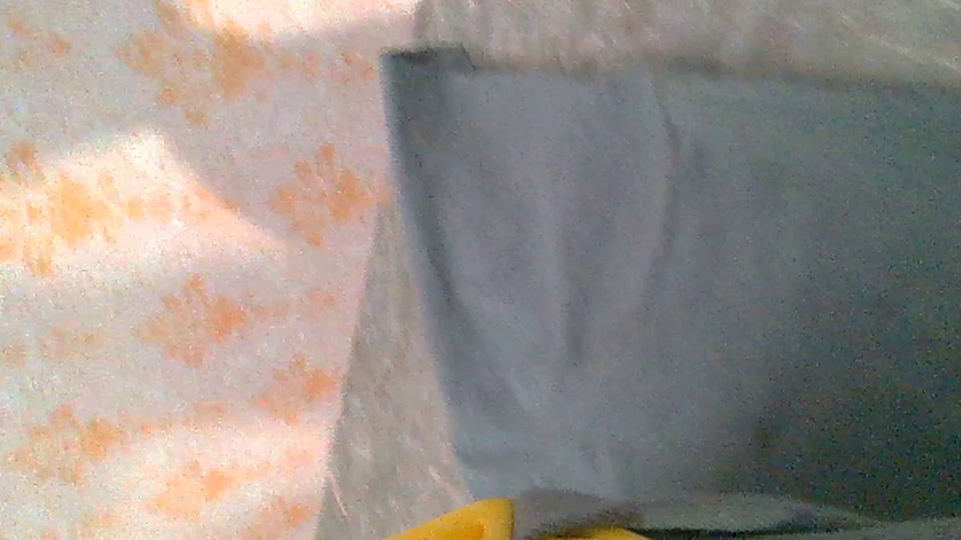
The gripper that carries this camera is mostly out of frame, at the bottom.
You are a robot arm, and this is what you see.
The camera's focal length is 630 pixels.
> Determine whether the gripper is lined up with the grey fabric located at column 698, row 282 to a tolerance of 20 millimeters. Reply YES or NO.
NO.
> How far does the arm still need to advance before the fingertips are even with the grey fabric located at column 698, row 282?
Something like 0.120 meters.
